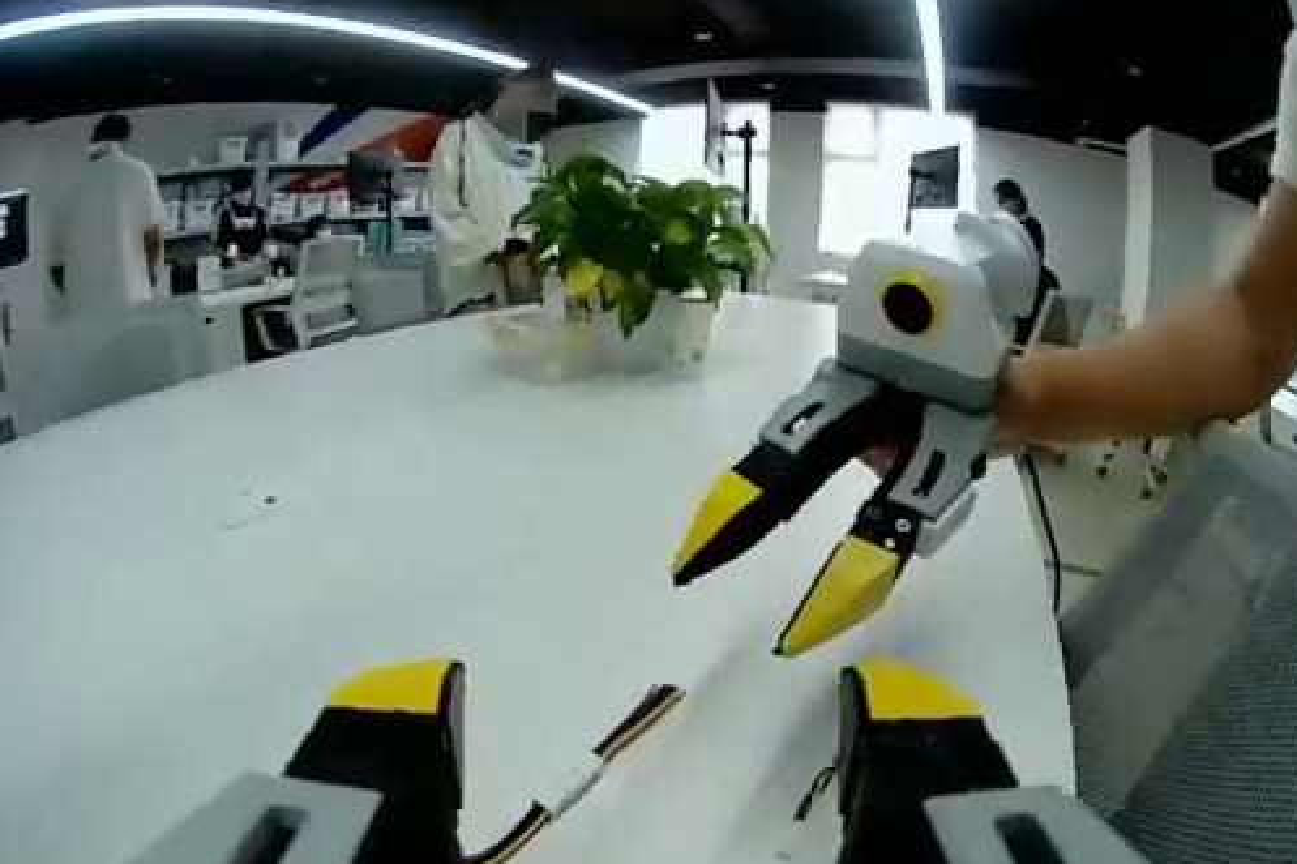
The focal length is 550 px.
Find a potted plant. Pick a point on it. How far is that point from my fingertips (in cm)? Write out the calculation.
Where the fingertips would meet: pixel (649, 624), depth ~ 12.4 cm
Potted plant: pixel (645, 249), depth ~ 73.6 cm
Ahead = object depth - fingertip depth = 73.6 - 12.4 = 61.2 cm
Right of the fingertips ~ -1.7 cm
Down from the fingertips ~ -27.4 cm
Straight-line distance = sqrt(ahead**2 + right**2 + down**2) = sqrt(61.2**2 + (-1.7)**2 + (-27.4)**2) = 67.1 cm
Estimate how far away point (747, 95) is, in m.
4.928
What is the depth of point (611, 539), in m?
0.388
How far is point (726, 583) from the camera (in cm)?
34.3
